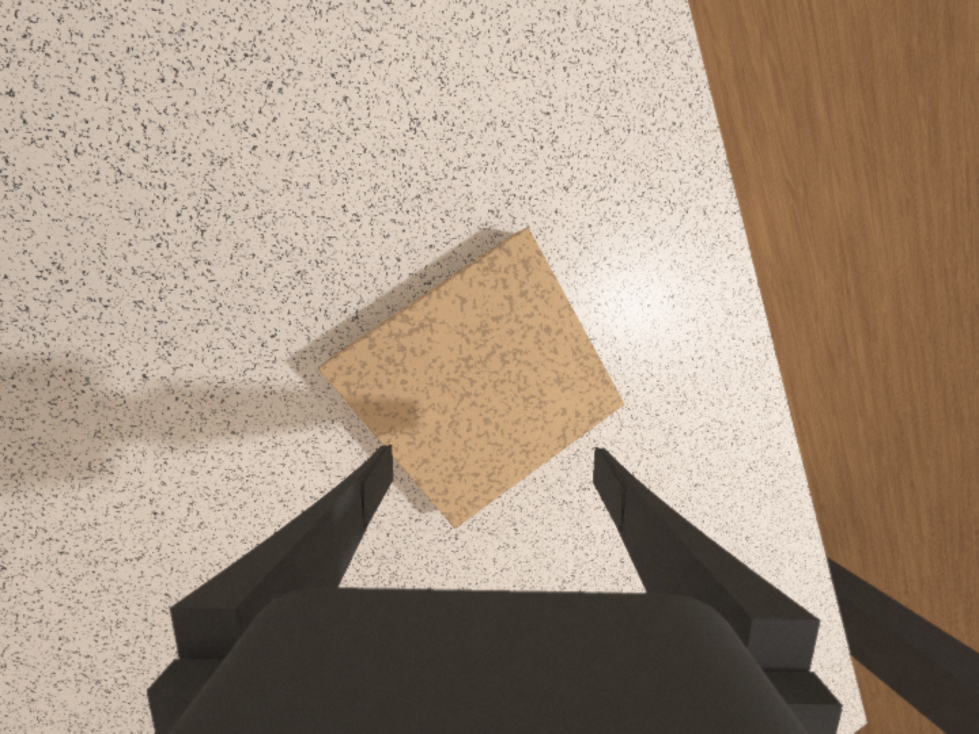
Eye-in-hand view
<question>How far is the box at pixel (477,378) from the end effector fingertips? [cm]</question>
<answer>Roughly 7.4 cm</answer>
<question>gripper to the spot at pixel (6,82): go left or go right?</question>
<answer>Left</answer>
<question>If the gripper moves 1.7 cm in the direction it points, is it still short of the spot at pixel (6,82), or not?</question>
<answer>Yes</answer>
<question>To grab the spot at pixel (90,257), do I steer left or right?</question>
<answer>Left</answer>
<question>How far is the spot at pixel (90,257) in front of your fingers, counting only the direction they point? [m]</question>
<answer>Roughly 0.046 m</answer>
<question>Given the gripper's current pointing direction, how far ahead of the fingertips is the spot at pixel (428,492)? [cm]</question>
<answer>Roughly 6.5 cm</answer>
